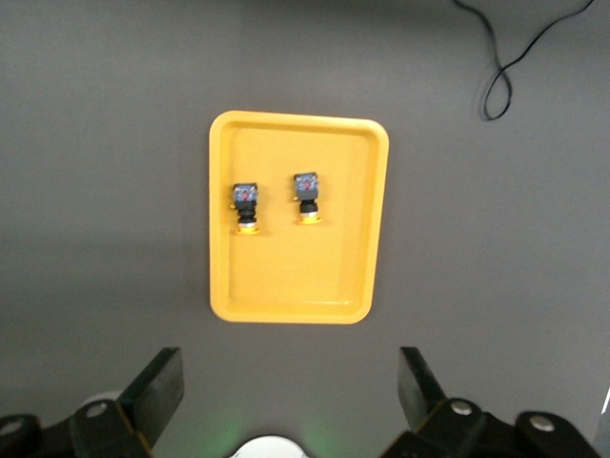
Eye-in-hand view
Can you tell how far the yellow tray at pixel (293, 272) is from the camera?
~62.5 cm
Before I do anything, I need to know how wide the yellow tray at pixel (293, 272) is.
~26.6 cm
